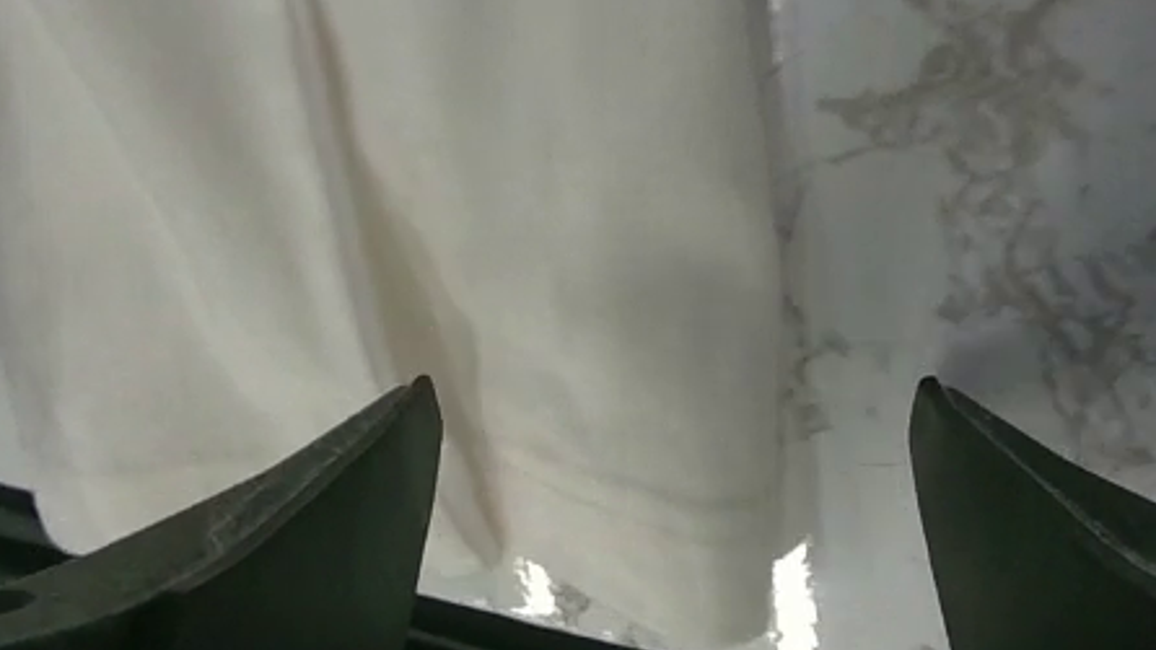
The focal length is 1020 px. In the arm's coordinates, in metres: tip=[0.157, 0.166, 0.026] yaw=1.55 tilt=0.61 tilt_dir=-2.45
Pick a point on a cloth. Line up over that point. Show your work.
Cloth: pixel (307, 55)
Where the gripper would land: (722, 349)
Offset right in the image ≈ -0.077 m
Offset up in the image ≈ 0.042 m
Image right, in the arm's axes = (cos(yaw), sin(yaw)) = (cos(1.55), sin(1.55)) = (0.021, 1.000)
Image up, in the arm's axes = (-sin(yaw), cos(yaw)) = (-1.000, 0.021)
Move = offset right × image right + offset up × image up = -0.077 × (0.021, 1.000) + 0.042 × (-1.000, 0.021) = (-0.044, -0.076) m
Target = tip + move = (0.157, 0.166) + (-0.044, -0.076) = (0.113, 0.090) m
Length of the move = √((-0.044)² + (-0.076)²) = 0.088 m
Lined up before moving (within 0.02 m)? 0.088 ≥ 0.02, so no
